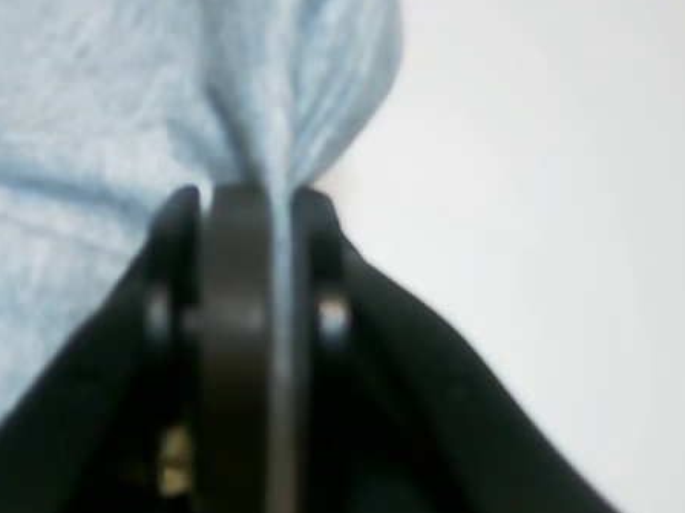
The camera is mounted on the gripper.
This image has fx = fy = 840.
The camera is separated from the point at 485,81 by 20.9 cm.
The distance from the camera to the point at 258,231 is 10.1 cm.
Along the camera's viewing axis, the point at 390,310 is 9.4 cm out.
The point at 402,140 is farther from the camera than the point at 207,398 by 11.4 cm.
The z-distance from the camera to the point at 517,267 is 19.8 cm.
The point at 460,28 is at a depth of 21.2 cm.
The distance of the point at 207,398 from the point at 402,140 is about 12.5 cm.
